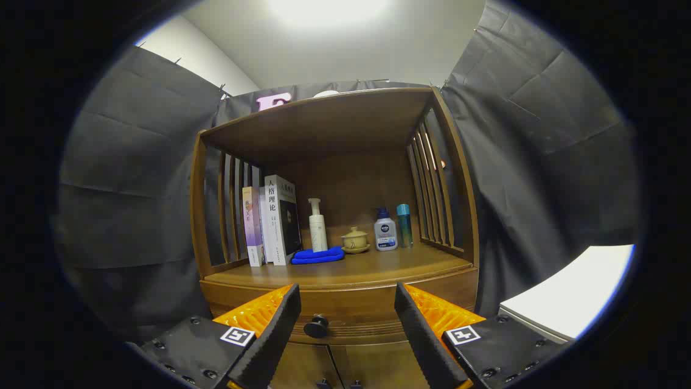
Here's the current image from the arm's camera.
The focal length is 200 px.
### I need the actual distance from the drawer located at (358, 306) to the slim teal bottle located at (404, 225), not the on-screen one.
33.3 cm.

### I need the actual distance from the tabletop located at (383, 266) to the wooden cabinet located at (337, 296), not the on-screen one.
14.2 cm.

### I need the actual distance from the white pump bottle located at (317, 225) to the saucer located at (356, 251), not the on-screen one.
13.7 cm.

### I need the actual distance from the spot at (464, 271) to the folded blue cloth located at (318, 255), not the on-screen one.
34.1 cm.

### I need the actual distance from the spot at (419, 296) to the spot at (256, 283), not the on-screen one.
31.7 cm.

